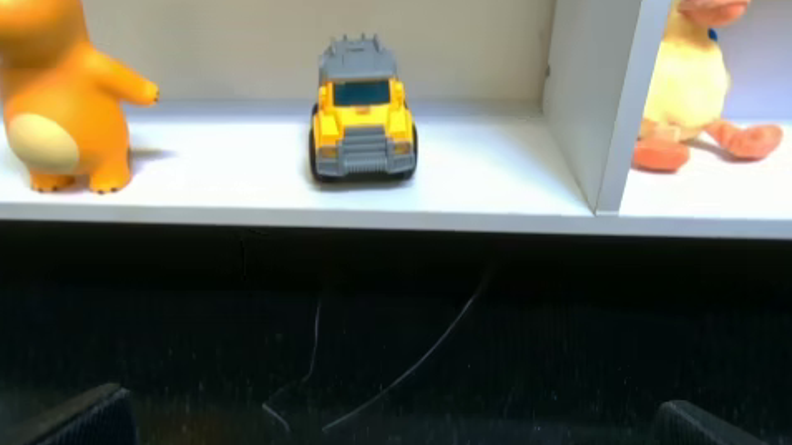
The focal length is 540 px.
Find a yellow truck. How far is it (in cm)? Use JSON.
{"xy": [362, 135], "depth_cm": 29.5}
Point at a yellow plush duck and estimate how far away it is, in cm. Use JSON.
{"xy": [691, 77], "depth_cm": 32.3}
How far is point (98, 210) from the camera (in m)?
0.317
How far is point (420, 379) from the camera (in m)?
0.312
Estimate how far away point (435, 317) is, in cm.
36.0
